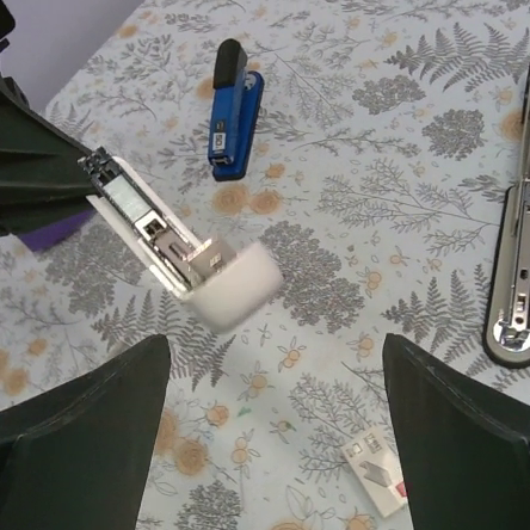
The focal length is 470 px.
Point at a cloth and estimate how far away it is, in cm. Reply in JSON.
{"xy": [383, 165], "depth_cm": 45.2}
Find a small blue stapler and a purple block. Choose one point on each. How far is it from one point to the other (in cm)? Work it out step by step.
Small blue stapler: pixel (238, 85), depth ≈ 49.8 cm
Purple block: pixel (42, 239), depth ≈ 52.2 cm
Difference across the image ≈ 27.4 cm
Depth difference = 52.2 - 49.8 = 2.4 cm
Straight-line distance = √(difference across the image² + depth difference²) = √(27.4² + 2.4²) = 27.5 cm
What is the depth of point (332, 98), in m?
0.51
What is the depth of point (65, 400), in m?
0.09
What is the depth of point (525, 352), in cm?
33.4
